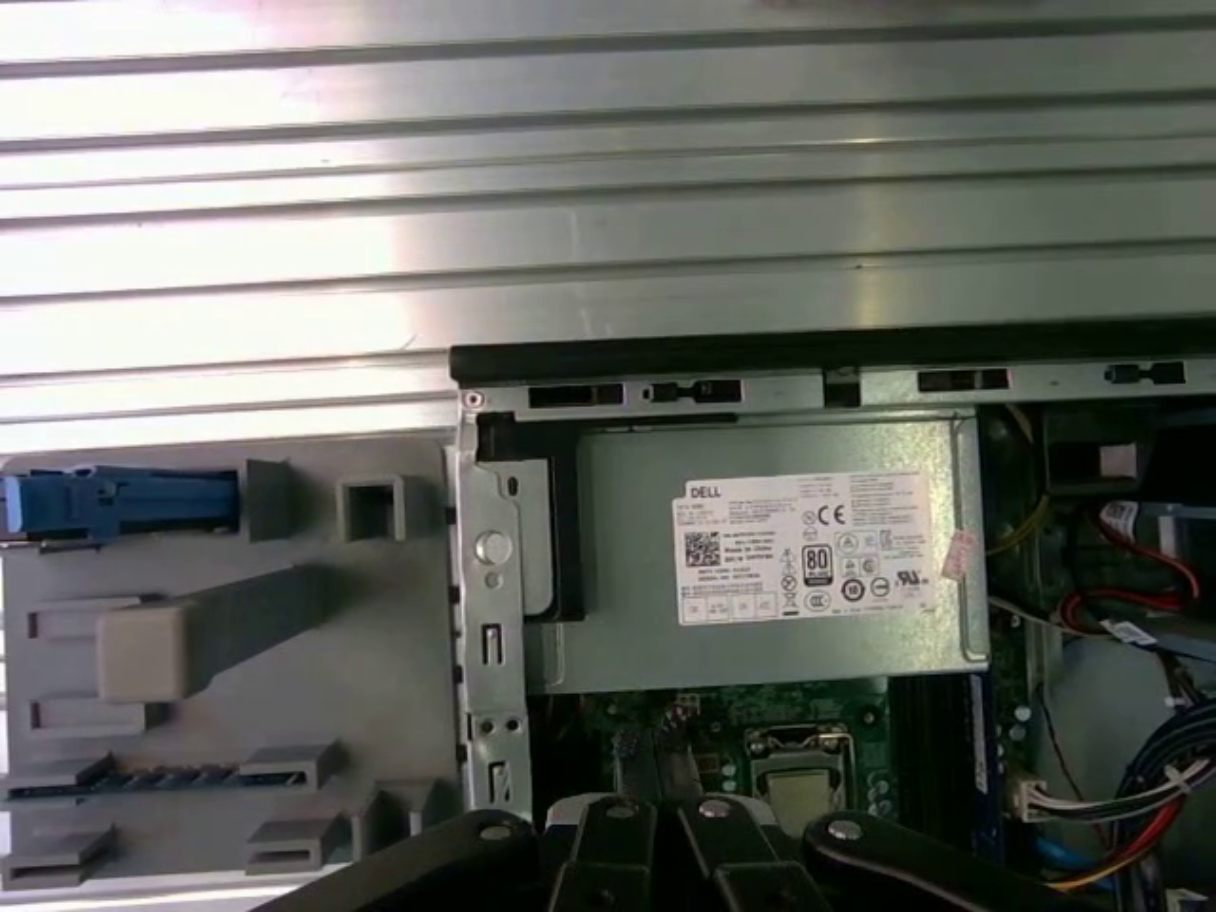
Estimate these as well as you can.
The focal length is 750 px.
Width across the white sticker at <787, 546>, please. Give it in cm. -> 4.2
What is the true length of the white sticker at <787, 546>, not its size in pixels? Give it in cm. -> 7.6
